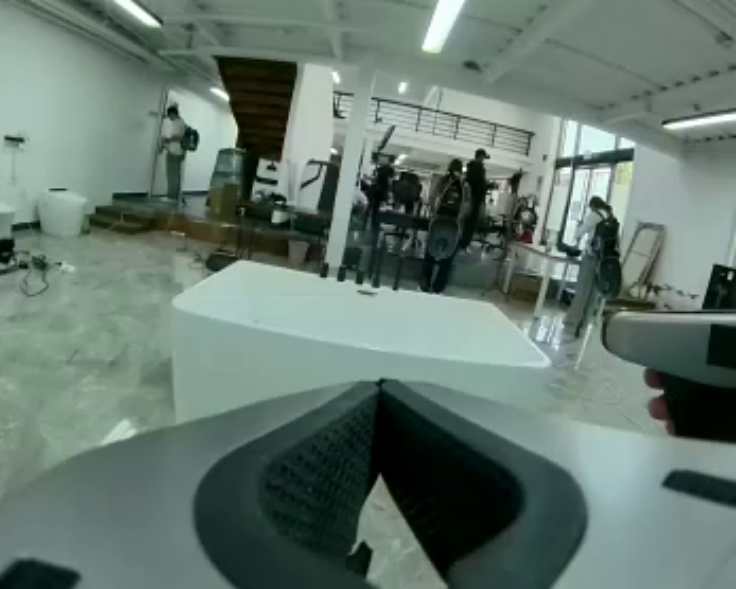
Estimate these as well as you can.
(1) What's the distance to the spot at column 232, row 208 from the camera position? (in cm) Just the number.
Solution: 463
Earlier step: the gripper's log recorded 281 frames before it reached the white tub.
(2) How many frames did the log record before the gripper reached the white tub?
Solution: 281 frames
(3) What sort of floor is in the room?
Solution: A shiny, pale marbled floor
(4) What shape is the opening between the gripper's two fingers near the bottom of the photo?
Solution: It is roughly triangular, narrowing to a point at the top.
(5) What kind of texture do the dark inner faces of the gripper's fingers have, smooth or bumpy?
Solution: Bumpy
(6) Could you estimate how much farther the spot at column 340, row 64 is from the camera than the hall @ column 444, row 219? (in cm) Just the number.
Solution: 59
